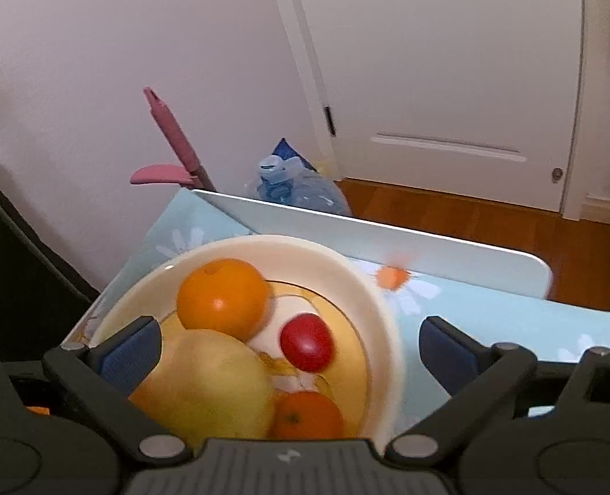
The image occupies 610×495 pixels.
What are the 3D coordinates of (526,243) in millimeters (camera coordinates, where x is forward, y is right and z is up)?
(1166, 661, 4)

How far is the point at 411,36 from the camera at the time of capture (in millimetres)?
1004

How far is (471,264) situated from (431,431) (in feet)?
0.673

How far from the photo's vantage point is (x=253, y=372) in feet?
0.629

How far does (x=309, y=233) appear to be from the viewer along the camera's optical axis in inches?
11.93

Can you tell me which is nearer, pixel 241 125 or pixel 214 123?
pixel 214 123

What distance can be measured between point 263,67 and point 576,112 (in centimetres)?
86.0

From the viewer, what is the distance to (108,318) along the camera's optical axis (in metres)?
0.274

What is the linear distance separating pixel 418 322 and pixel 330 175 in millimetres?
1285

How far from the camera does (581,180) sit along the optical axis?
1.054 meters

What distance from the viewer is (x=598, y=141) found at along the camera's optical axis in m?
0.941

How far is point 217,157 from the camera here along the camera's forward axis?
1035 mm

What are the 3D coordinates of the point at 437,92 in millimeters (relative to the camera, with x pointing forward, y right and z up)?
(1100, 371, 425)

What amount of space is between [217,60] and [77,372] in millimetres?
1010

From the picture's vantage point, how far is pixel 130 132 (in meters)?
0.791

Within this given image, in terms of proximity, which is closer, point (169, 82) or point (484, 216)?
point (169, 82)

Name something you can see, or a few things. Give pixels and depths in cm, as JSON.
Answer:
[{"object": "small red fruit", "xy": [306, 343], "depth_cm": 23.6}, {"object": "small mandarin", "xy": [306, 416], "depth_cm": 20.1}, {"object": "big apple", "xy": [210, 393], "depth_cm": 17.5}]

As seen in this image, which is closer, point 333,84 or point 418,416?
point 418,416
